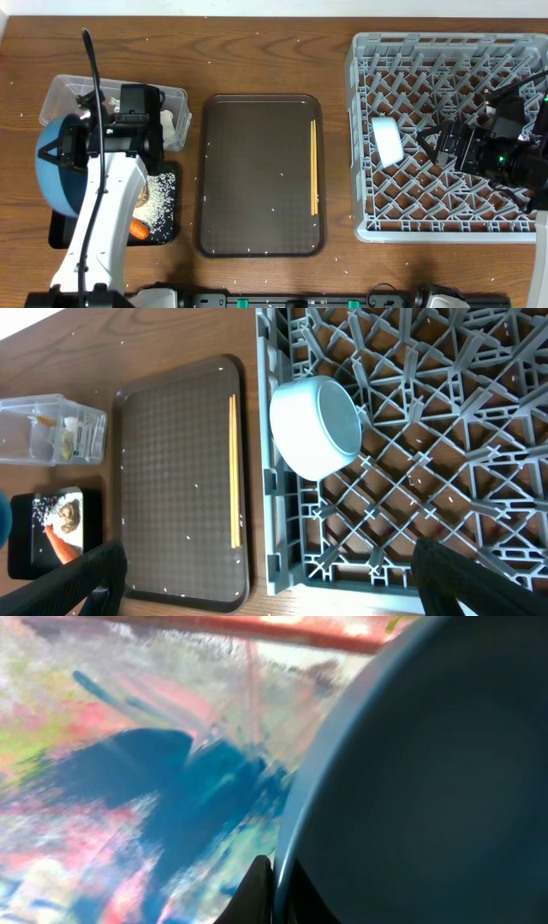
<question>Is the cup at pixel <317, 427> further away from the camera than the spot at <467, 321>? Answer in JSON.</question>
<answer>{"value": false}</answer>
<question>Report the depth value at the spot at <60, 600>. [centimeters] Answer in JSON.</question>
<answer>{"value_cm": 6.3}</answer>
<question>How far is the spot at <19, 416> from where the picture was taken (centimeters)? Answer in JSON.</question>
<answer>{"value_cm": 67.4}</answer>
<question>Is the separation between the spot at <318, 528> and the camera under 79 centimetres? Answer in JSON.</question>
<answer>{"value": true}</answer>
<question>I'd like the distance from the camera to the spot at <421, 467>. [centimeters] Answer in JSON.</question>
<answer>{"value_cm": 33.4}</answer>
